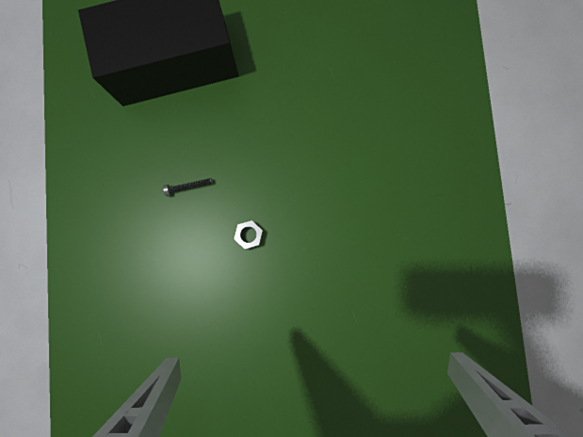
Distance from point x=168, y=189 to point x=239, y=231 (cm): 5.5 cm
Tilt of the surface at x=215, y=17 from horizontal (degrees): 0°
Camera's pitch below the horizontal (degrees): 82°
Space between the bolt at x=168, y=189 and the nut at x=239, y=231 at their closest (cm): 3.3 cm
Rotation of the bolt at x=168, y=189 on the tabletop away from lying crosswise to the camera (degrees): 12°
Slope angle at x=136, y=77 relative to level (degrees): 90°
